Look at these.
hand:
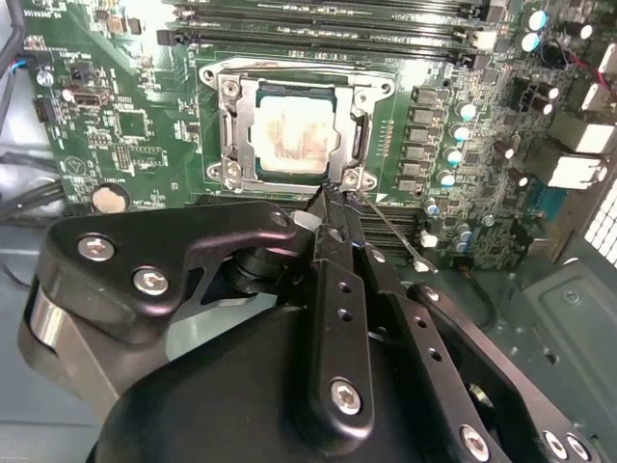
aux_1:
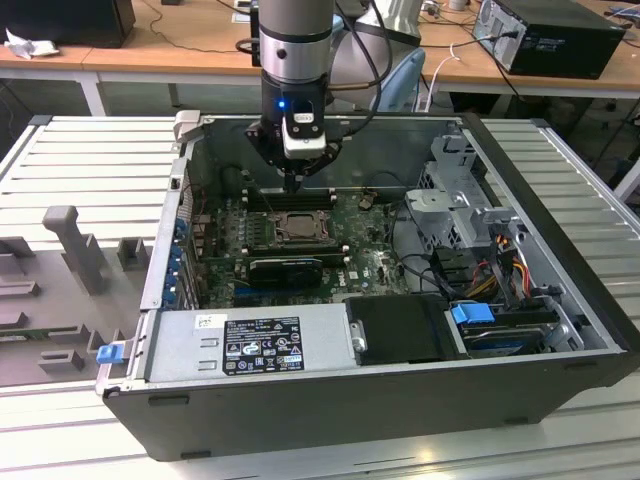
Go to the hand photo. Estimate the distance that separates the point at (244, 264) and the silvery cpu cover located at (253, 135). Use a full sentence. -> Taking depth into account, the point at (244, 264) and the silvery cpu cover located at (253, 135) are 4.8 in apart.
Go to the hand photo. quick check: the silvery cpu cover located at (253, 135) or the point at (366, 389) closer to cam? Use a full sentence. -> Comparing how far the silvery cpu cover located at (253, 135) and the point at (366, 389) are from the camera, the nearer is the point at (366, 389).
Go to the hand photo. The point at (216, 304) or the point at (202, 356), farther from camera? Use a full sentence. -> In terms of distance to the camera, between the point at (216, 304) and the point at (202, 356) the larger belongs to the point at (216, 304).
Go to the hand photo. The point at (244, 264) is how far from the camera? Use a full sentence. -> The z-distance from the camera to the point at (244, 264) is 4.2 in.
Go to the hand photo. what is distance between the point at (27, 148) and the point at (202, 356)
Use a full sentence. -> As the crow flies, the point at (27, 148) to the point at (202, 356) is 9.7 in.
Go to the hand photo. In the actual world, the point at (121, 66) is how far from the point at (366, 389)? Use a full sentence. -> From the point at (121, 66) to the point at (366, 389) it is 8.0 in.
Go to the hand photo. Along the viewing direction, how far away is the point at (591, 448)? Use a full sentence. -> The picture puts the point at (591, 448) at a depth of 3.2 in.
